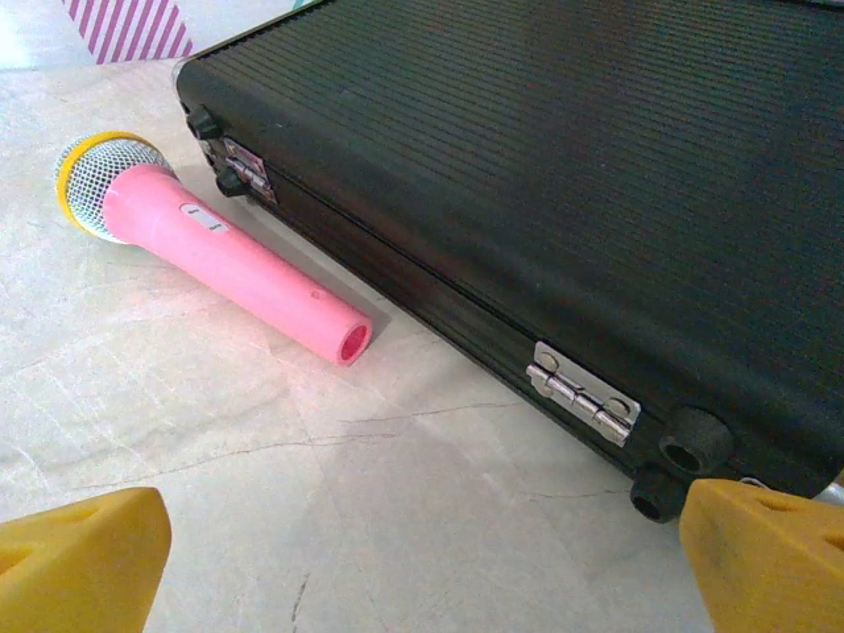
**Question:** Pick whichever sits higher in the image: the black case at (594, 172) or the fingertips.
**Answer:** The black case at (594, 172).

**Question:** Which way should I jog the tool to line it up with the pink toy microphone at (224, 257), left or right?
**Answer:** left

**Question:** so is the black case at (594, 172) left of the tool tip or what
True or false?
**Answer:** False.

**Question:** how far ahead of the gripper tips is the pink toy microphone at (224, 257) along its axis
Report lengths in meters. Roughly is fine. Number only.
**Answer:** 0.13

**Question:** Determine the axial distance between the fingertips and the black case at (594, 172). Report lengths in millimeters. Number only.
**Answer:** 85

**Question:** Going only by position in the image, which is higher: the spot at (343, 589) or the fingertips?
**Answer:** The fingertips.

